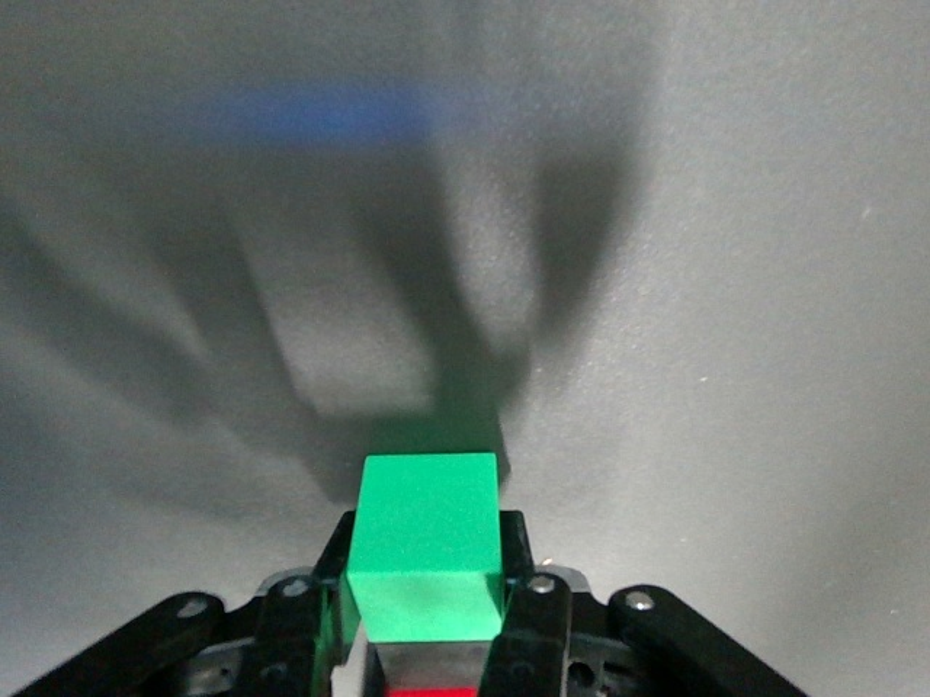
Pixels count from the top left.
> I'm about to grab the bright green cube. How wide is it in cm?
3.4 cm
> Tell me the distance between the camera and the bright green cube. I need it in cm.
12.4 cm
